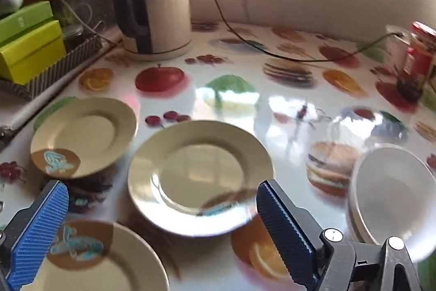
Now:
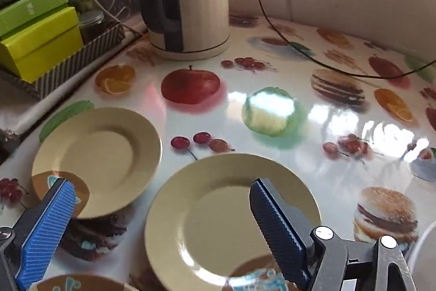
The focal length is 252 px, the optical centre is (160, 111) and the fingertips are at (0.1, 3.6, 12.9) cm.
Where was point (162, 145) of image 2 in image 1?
[137, 122]
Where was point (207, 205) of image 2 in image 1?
[178, 159]
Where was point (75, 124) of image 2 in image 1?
[64, 113]
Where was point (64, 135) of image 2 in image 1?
[56, 122]
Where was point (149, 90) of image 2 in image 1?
[125, 85]
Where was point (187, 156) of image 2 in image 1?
[159, 128]
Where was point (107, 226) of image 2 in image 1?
[96, 185]
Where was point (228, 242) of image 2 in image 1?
[198, 184]
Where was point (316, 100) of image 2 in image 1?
[268, 82]
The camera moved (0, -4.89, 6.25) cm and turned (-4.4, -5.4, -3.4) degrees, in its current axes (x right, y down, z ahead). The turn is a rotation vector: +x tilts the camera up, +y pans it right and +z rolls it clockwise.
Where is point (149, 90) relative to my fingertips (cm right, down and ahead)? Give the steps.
Match in image 1: (125, 85)
Lens distortion: small
Corrected for the turn = (125, 85) rotated by (4.4, 5.4, 3.4) degrees = (151, 64)
Parallax in y = 64 - 90 = -26 px
Pixels from centre = 64 - 111 = -47 px
Depth = (focal length * move down - pixels from centre * move ahead) / parallax = (252 * (-4.89) - (-47) * 6.25) / (-26) = (-1232.28 - (-293.75)) / (-26) = -938.53 / (-26) = 36.1 cm
Right of the camera = (x - centre x) * depth / focal length = (149 - 160) * 36.1 / 252 = -1.6 cm
Down from the camera = (y - centre y) * depth / focal length = (90 - 111) * 36.1 / 252 = -3.0 cm
From the fingertips = (right, down, depth) - fingertips = (-1.6, -3.0, 36.1) - (0.1, 3.6, 12.9) = (-1.7, -6.6, 23.2) cm
Between the fingers? no
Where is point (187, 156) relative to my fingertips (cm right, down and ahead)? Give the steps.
Match in image 1: (159, 128)
Lens distortion: small
Corrected for the turn = (159, 128) rotated by (4.4, 5.4, 3.4) degrees = (182, 109)
Parallax in y = 109 - 156 = -47 px
Pixels from centre = 109 - 111 = -2 px
Depth = (focal length * move down - pixels from centre * move ahead) / parallax = (252 * (-4.89) - (-2) * 6.25) / (-47) = (-1232.28 - (-12.5)) / (-47) = -1219.78 / (-47) = 26.0 cm
Right of the camera = (x - centre x) * depth / focal length = (187 - 160) * 26.0 / 252 = 2.8 cm
Down from the camera = (y - centre y) * depth / focal length = (156 - 111) * 26.0 / 252 = 4.6 cm
From the fingertips = (right, down, depth) - fingertips = (2.8, 4.6, 26.0) - (0.1, 3.6, 12.9) = (2.7, 1.0, 13.1) cm
Between the fingers? no
